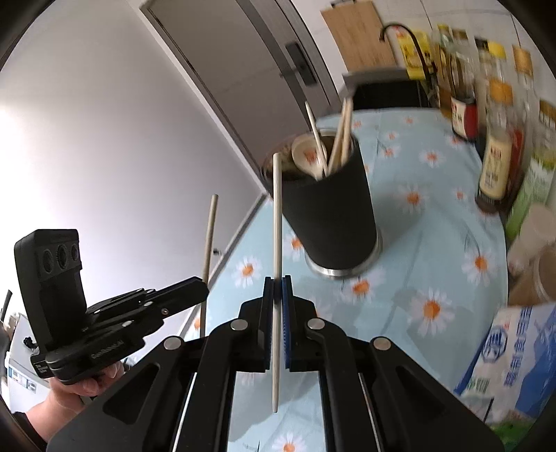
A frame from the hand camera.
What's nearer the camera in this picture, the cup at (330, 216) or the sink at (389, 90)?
The cup.
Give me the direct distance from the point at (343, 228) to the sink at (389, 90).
About 93.4 cm.
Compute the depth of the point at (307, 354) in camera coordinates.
About 6.7 cm.
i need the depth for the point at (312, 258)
About 28.7 cm.
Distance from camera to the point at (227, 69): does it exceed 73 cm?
Yes.
